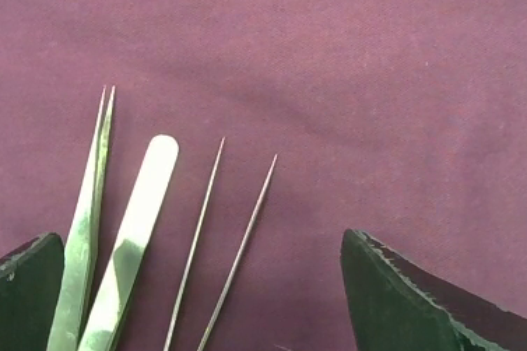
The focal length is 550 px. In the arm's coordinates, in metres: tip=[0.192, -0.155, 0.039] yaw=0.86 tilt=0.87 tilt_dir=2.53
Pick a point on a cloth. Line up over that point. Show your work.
Cloth: pixel (411, 2)
Where the gripper would land: (214, 231)
Gap right in the picture ≈ 0.061 m
Gap up in the picture ≈ 0.072 m
Picture right, in the arm's axes = (cos(yaw), sin(yaw)) = (cos(0.86), sin(0.86)) = (0.652, 0.758)
Picture up, in the arm's axes = (-sin(yaw), cos(yaw)) = (-0.758, 0.652)
Move = gap right × picture right + gap up × picture up = 0.061 × (0.652, 0.758) + 0.072 × (-0.758, 0.652) = (-0.015, 0.093) m
Target = tip + move = (0.192, -0.155) + (-0.015, 0.093) = (0.177, -0.062) m
Length of the move = √((-0.015)² + 0.093²) = 0.094 m
Lined up before moving (within 0.02 m)? 0.094 ≥ 0.02, so no
